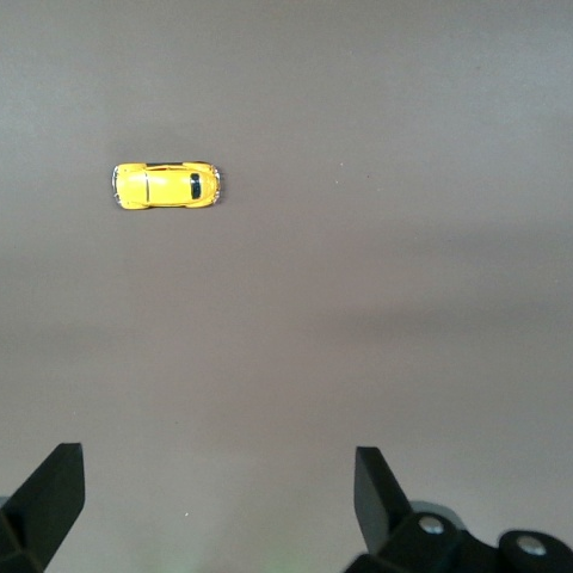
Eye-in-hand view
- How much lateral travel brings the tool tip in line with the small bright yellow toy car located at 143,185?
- Left by 0.098 m.
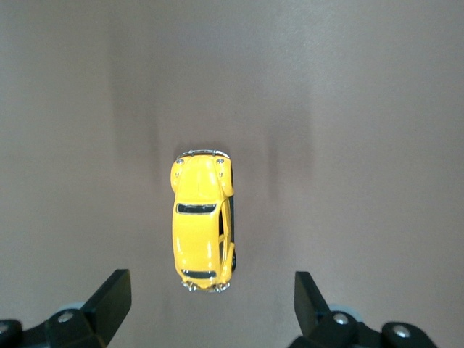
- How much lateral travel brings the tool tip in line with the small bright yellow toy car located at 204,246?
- Left by 0.010 m.
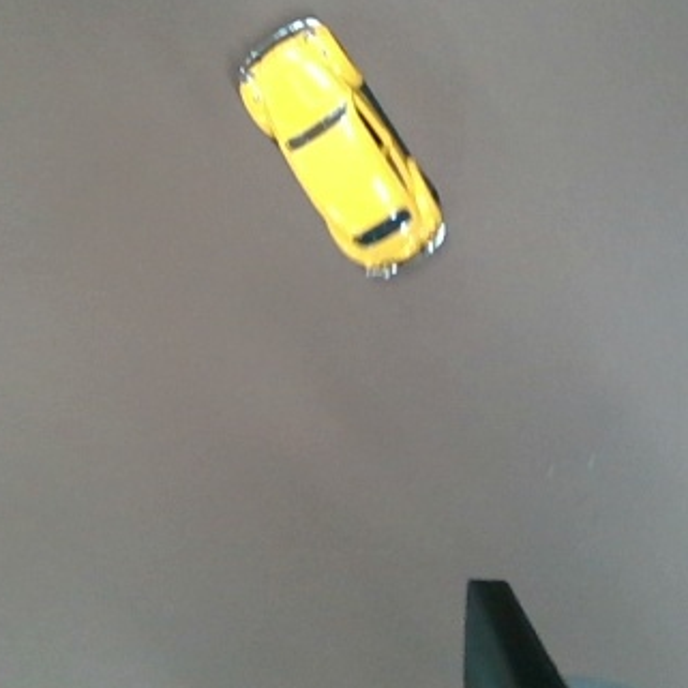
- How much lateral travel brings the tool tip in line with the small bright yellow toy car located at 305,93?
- Right by 0.021 m.
